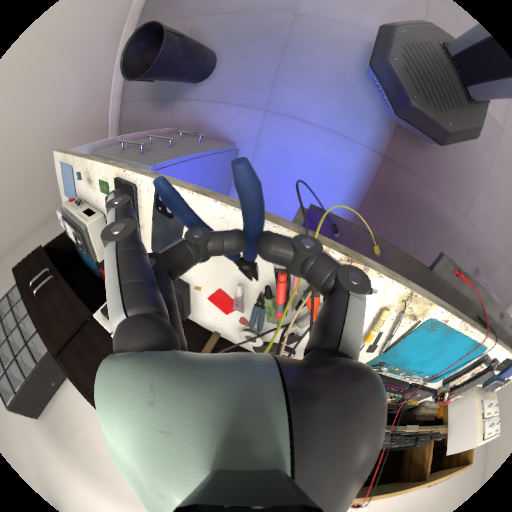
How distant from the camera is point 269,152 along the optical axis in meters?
0.88

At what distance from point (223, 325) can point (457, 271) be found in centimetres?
54.0

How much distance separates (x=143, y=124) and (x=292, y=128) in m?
1.05

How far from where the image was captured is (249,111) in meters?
0.78

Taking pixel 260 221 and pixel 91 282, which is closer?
pixel 260 221

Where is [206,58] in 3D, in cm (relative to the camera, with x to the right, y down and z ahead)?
(-24.0, -95.7, 57.1)

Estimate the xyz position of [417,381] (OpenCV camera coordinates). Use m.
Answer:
(0.436, 0.339, 0.316)

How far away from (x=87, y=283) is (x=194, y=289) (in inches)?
26.10

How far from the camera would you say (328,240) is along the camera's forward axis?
24.5 cm

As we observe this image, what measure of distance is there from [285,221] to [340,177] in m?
0.75

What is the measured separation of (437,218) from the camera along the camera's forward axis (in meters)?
0.69

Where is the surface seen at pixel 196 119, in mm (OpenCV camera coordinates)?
(-340, -779, 885)

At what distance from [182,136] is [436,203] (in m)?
1.39

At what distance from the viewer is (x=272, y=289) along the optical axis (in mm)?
307

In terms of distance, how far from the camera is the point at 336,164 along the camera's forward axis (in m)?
0.79

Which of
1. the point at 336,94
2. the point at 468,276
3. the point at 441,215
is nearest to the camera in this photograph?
the point at 468,276

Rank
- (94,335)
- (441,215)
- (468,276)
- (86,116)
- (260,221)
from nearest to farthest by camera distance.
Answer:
(260,221), (468,276), (94,335), (441,215), (86,116)

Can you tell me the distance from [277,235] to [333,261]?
36 mm

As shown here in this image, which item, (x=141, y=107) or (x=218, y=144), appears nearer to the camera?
(x=218, y=144)

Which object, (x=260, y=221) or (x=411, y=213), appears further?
(x=411, y=213)

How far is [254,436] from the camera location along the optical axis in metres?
0.02

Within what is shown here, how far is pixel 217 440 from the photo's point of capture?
1.9cm

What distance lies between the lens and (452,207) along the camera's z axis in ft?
2.03
